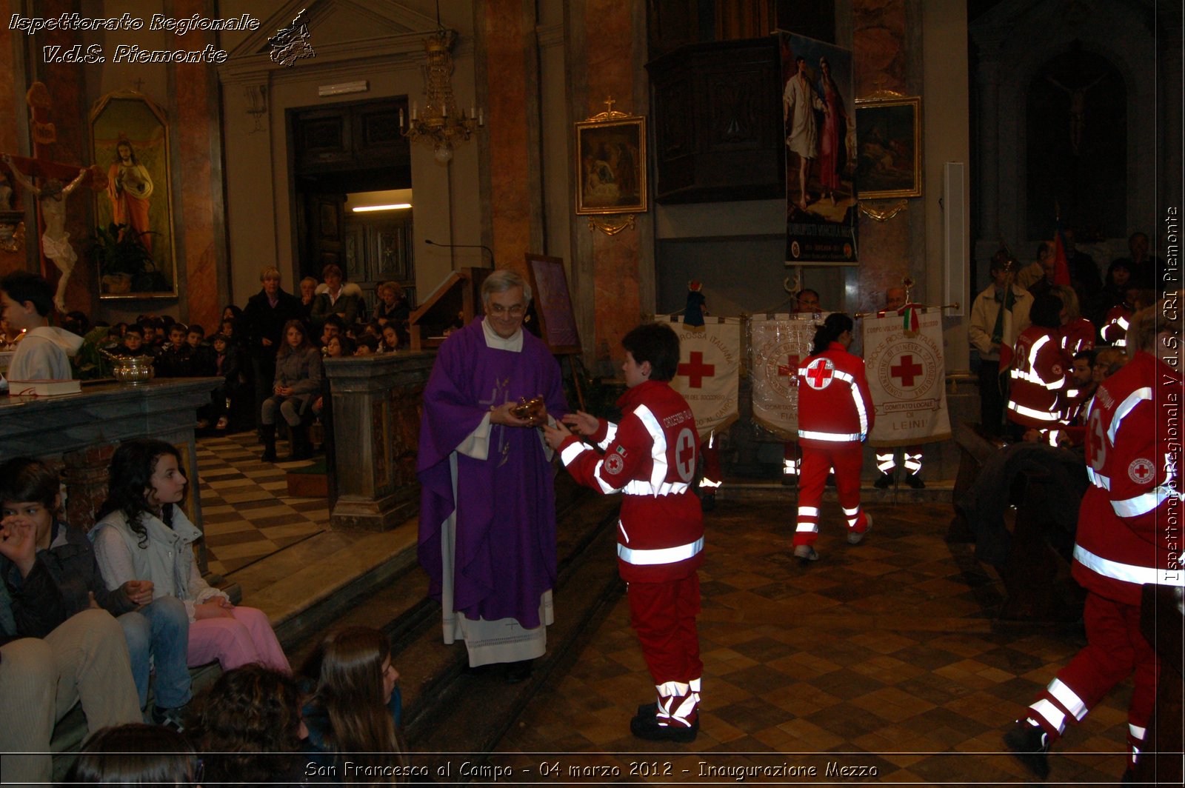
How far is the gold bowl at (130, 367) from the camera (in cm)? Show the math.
Edge pixels: (113, 370), (153, 368)
Physical size ≈ 17.3 cm
Apparent size = √((153 - 113)² + (370 - 368)²) = 40 px
Focal length ≈ 850 px
Depth = focal length × physical size / apparent size = 850 × 17.3 / 40 = 367.6 cm
